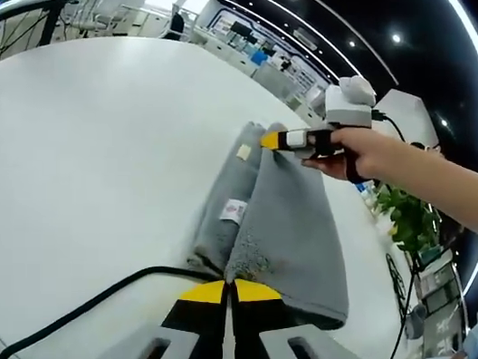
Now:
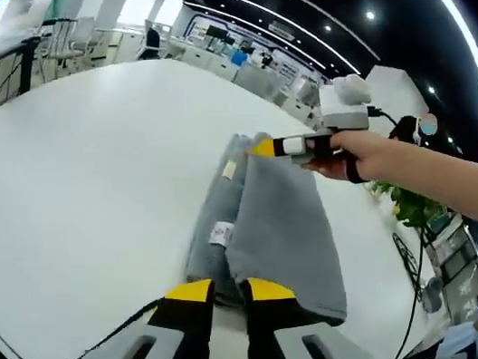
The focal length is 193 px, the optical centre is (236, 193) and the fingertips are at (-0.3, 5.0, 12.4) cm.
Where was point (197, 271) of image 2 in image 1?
[207, 245]
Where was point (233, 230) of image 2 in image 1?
[246, 209]
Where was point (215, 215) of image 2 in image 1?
[228, 192]
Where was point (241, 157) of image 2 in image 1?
[255, 143]
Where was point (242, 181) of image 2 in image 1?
[256, 165]
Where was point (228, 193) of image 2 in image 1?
[241, 174]
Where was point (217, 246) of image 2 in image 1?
[230, 222]
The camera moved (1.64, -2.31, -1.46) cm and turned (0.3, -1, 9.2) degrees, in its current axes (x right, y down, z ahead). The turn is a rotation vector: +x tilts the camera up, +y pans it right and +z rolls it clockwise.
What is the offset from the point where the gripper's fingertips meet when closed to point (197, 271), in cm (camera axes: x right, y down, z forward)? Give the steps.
Same point in image 1: (207, 245)
Lens distortion: too large to triangulate
Estimated depth ≈ 15.4 cm
Right of the camera ≈ -3.3 cm
Down from the camera ≈ 6.7 cm
From the fingertips = (right, down, depth) - fingertips = (-3.3, 6.7, 15.4) - (-0.3, 5.0, 12.4) = (-3.0, 1.7, 3.0) cm
Between the fingers? no
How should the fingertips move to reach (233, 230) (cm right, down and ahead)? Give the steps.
Same point in image 1: (246, 209)
Lens distortion: small
With the camera's turn undone = (246, 209) rotated by (-0.3, 1, -9.2) degrees = (252, 208)
Shift in y = 208 - 230 = -22 px
Pixels from centre = 208 - 193 = 15 px
Depth = (focal length * move down - pixels from centre * move ahead) / shift = (193 * (-2.31) - 15 * (-1.46)) / (-22) = (-445.83 - (-21.9)) / (-22) = -423.93 / (-22) = 19.3 cm
Right of the camera = (x - centre x) * depth / focal length = (233 - 236) * 19.3 / 193 = -0.3 cm
Down from the camera = (y - centre y) * depth / focal length = (230 - 193) * 19.3 / 193 = 3.7 cm
From the fingertips = (right, down, depth) - fingertips = (-0.3, 3.7, 19.3) - (-0.3, 5.0, 12.4) = (0.0, -1.3, 6.9) cm
Between the fingers? no
